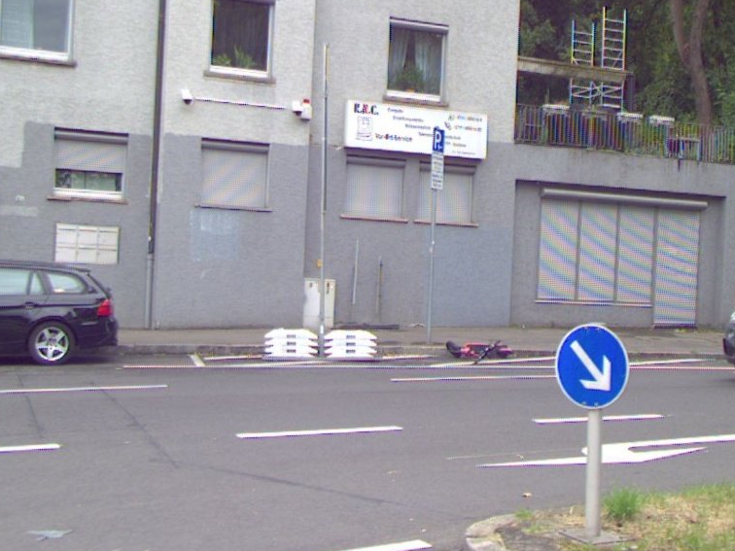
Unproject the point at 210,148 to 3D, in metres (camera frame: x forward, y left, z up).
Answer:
(18.25, 3.03, 2.35)

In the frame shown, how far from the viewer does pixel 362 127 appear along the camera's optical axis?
19.4 m

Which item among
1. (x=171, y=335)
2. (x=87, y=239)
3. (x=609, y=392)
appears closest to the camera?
(x=609, y=392)

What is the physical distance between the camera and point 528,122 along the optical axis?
2136cm

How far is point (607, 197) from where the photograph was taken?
72.2ft

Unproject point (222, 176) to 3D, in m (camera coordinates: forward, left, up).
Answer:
(18.34, 2.81, 1.83)

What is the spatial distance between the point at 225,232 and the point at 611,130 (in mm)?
9479

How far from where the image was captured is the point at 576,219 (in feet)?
71.4

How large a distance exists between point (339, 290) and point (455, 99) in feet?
15.3

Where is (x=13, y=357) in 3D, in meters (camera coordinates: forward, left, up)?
(13.57, 5.07, -1.13)

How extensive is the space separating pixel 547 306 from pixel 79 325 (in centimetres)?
1139

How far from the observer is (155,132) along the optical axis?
702 inches

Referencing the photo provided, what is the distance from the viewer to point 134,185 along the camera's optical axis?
58.8 feet

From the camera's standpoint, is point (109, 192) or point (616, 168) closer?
point (109, 192)

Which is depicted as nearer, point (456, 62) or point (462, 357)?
point (462, 357)

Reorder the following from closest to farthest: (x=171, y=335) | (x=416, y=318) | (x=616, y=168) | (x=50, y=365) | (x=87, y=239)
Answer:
1. (x=50, y=365)
2. (x=171, y=335)
3. (x=87, y=239)
4. (x=416, y=318)
5. (x=616, y=168)

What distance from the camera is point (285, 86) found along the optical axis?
18.6m

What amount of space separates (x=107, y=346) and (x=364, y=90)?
24.8ft

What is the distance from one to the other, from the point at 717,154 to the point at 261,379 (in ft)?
57.2

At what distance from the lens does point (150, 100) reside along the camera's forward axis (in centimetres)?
1789

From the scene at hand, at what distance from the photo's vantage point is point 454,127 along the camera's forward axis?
2014 centimetres

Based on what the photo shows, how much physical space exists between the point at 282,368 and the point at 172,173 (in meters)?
6.46

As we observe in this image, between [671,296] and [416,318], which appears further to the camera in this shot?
[671,296]
